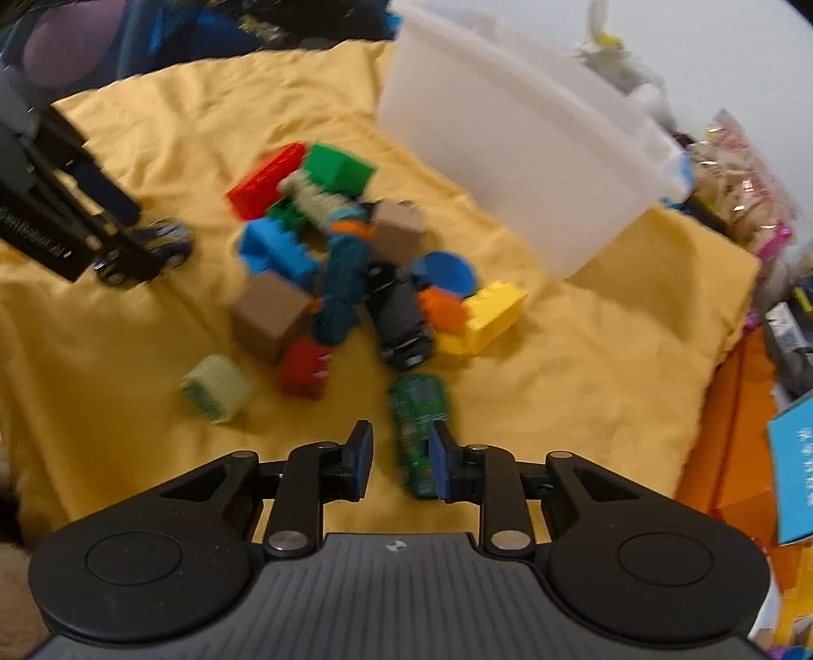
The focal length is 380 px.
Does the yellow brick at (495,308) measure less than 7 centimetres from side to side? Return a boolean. true
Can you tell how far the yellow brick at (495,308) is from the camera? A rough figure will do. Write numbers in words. twenty-one centimetres
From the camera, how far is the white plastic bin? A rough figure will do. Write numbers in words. twenty-two centimetres
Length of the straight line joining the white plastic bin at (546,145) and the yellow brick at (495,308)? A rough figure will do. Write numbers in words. thirteen centimetres
